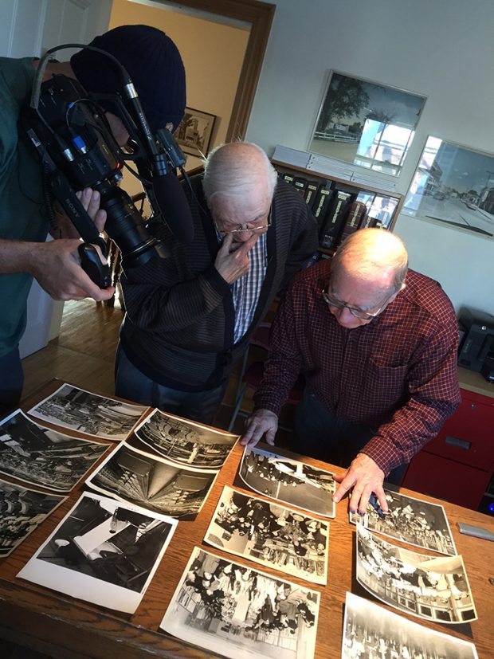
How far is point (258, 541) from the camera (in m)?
0.93
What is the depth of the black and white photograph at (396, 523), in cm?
107.2
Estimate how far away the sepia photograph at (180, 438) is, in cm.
116.0
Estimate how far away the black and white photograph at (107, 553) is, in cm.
78.5
